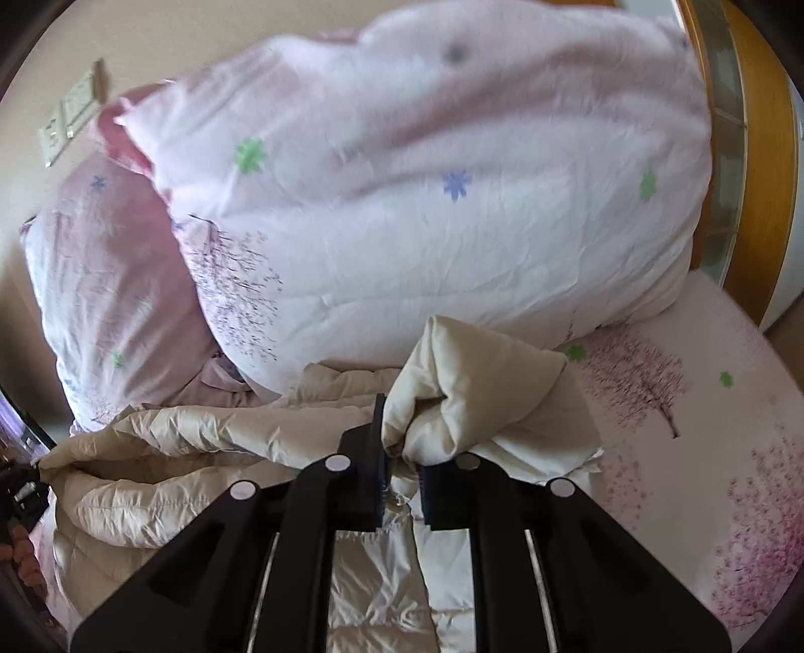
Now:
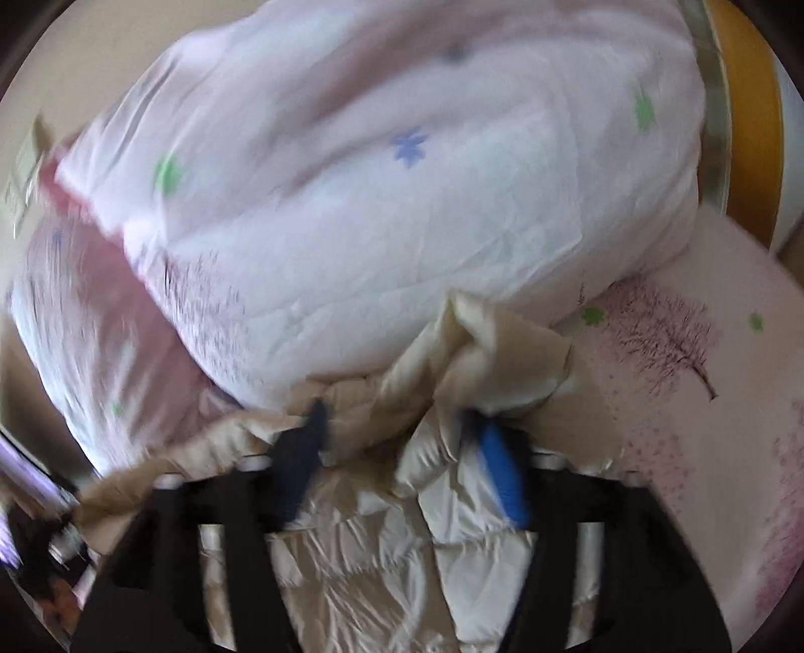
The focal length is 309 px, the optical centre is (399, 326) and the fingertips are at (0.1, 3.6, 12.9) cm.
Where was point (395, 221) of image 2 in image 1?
[432, 241]
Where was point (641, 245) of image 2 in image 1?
[629, 297]
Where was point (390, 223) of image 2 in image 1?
[428, 242]
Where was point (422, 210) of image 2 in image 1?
[455, 237]
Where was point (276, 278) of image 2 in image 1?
[317, 267]
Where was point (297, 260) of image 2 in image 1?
[340, 257]
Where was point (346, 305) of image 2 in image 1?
[373, 303]
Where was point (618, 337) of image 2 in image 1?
[597, 374]
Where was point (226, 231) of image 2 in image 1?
[281, 217]
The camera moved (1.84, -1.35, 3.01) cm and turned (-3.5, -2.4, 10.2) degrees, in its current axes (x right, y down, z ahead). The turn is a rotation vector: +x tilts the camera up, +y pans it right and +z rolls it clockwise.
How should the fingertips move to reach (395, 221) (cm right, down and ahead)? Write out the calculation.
Same point in image 1: (432, 241)
Lens distortion: small
With the camera's turn undone = (432, 241) rotated by (3.5, 2.4, -10.2) degrees = (428, 214)
Shift in x = 428 - 395 = 33 px
Pixels from centre = 428 - 399 = 29 px
Depth = (focal length · move right - pixels from centre · move ahead) / shift = (309 · 1.84 - 29 · 3.01) / 33 = (568.56 - 87.29) / 33 = 481.27 / 33 = 14.6 cm
Right of the camera ≈ -0.2 cm
Down from the camera ≈ -5.2 cm
Offset = (right, down, depth) - fingertips = (-0.2, -5.2, 14.6) - (0.1, 3.6, 12.9) = (-0.3, -8.8, 1.7) cm
Between the fingers? no
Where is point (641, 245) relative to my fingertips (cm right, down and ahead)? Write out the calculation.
Same point in image 1: (629, 297)
Lens distortion: too large to triangulate
Depth by eye ≈ 17.2 cm
Right of the camera ≈ 18.1 cm
Down from the camera ≈ -6.0 cm
Offset = (right, down, depth) - fingertips = (18.1, -6.0, 17.2) - (0.1, 3.6, 12.9) = (18.0, -9.6, 4.3) cm
Between the fingers? no
